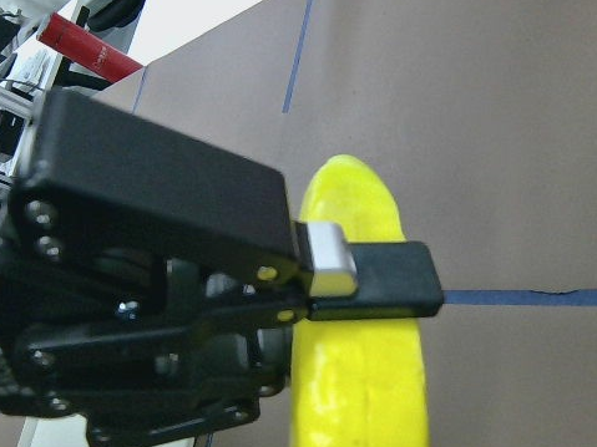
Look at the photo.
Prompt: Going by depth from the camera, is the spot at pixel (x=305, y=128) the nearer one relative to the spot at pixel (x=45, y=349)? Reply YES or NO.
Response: NO

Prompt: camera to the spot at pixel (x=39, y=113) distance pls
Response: 11.8 cm or so.

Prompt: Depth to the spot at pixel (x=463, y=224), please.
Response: That's 40.9 cm.

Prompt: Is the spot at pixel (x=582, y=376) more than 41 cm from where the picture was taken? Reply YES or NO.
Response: NO

